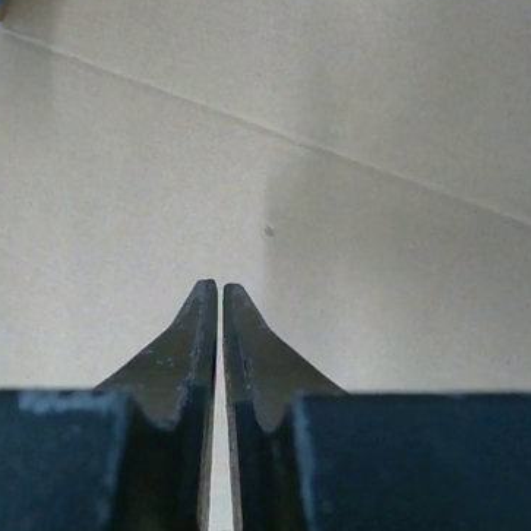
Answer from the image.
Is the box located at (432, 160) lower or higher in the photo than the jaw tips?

higher

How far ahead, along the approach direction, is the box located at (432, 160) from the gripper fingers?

about 1.7 inches

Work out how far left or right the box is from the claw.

right by 2.5 inches

